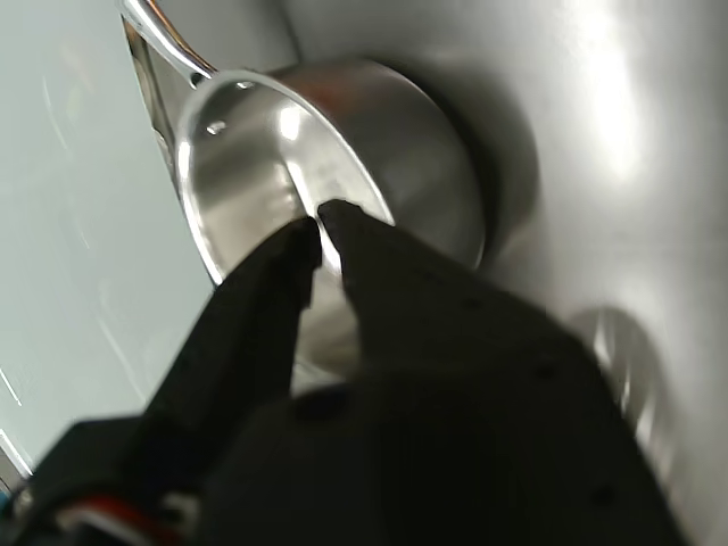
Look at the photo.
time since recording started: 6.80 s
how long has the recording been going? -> 6.80 s
What is the range offset of the spot at (304, 178) behind the spot at (391, 94)? In inches, please. -> The depth gap between the spot at (391, 94) and the farther spot at (304, 178) is 5.4 inches.
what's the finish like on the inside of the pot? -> it's smooth and shiny, with bright reflections of light.
Estimate the distance between the camera and the pan at (408, 148). In inches, please. -> In camera coordinates, the pan at (408, 148) has a depth of 9.4 inches.
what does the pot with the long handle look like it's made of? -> it looks like it's made of shiny metal, probably stainless steel.
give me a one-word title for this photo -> cookware
